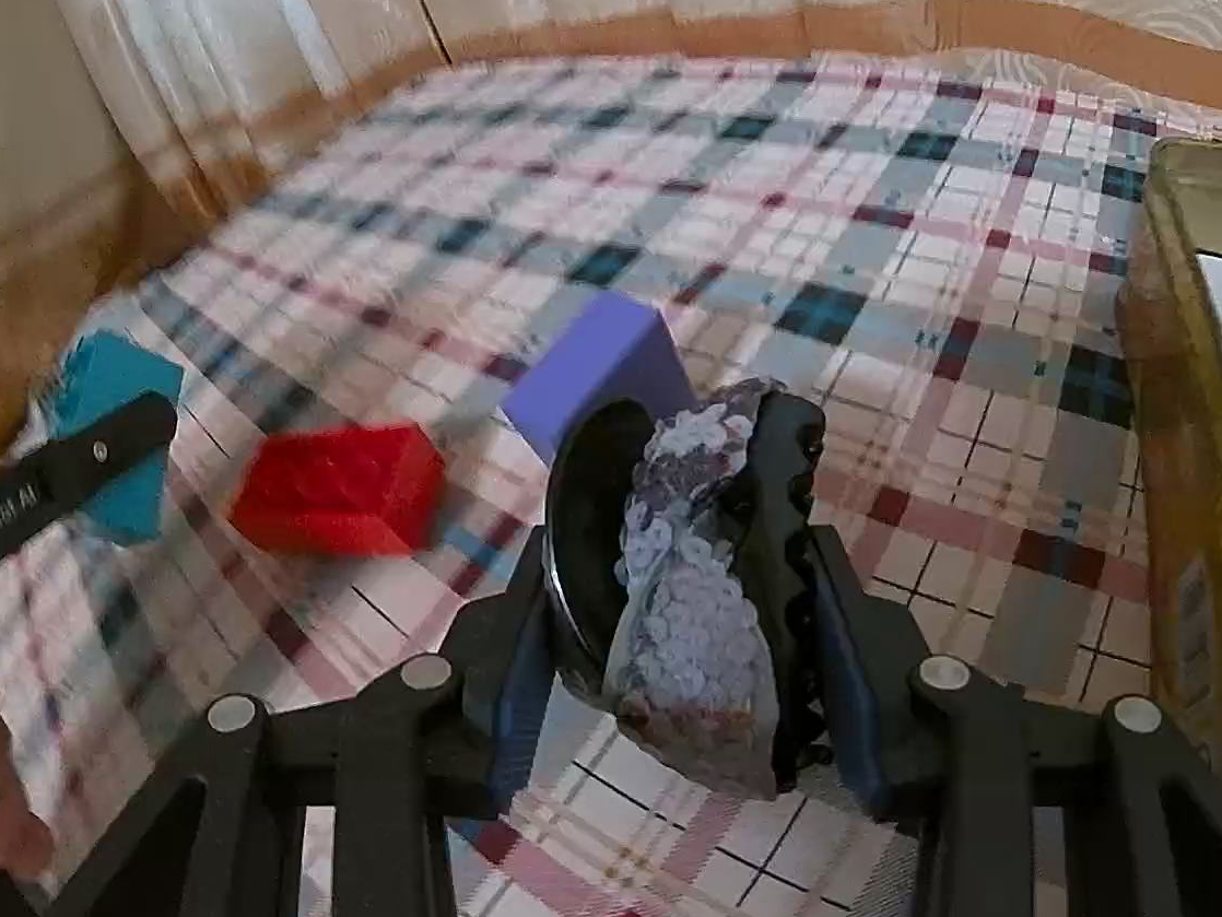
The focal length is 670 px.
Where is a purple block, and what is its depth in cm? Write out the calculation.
Position in the image: (596, 362)
Opposite edges: (502, 408), (672, 339)
Apparent size = sqrt((672 - 502)**2 + (408 - 339)**2) = 183 px
Real size ~ 4.1 cm
Distance from the camera = focal length * real size / apparent size = 670 * 4.1 / 183 = 15.0 cm
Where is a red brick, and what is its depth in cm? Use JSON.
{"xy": [339, 493], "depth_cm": 16.1}
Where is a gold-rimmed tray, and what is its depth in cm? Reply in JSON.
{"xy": [1208, 471], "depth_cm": 9.1}
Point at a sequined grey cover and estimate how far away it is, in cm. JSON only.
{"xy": [705, 602], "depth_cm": 9.0}
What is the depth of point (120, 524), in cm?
15.1
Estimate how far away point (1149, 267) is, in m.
0.138
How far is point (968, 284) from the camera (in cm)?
19.1
